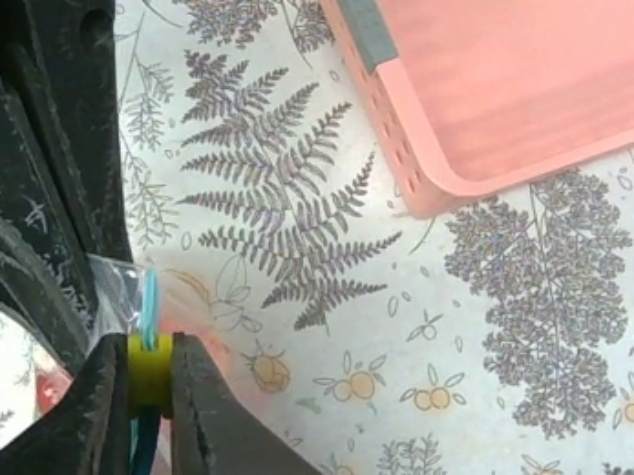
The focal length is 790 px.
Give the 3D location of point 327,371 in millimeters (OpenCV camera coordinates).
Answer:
(4, 65, 389)

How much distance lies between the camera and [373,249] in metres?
0.405

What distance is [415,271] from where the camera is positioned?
1.331ft

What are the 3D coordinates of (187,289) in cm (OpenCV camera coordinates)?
(-6.5, 2.6, 38.8)

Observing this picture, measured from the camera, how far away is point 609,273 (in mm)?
419

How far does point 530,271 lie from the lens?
0.414 meters

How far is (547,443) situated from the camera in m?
0.396

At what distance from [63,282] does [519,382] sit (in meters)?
0.297

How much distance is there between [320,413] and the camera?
38.4 cm

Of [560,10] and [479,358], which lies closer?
[479,358]

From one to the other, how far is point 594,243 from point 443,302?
8.1cm

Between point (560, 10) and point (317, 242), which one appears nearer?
point (317, 242)

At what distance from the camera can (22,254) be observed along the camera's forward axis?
14.2cm

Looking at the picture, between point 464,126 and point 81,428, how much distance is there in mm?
355

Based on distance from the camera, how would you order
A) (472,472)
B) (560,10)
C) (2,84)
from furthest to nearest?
1. (560,10)
2. (472,472)
3. (2,84)

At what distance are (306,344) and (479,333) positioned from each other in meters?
0.084

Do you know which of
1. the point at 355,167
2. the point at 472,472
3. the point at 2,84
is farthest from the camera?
the point at 355,167

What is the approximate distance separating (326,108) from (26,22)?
0.299 meters

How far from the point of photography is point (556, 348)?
407mm

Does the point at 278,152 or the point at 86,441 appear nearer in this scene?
the point at 86,441

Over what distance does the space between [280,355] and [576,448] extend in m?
0.143

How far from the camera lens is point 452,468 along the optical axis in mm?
387

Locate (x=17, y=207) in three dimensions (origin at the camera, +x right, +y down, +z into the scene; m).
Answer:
(-0.054, -0.006, 0.136)
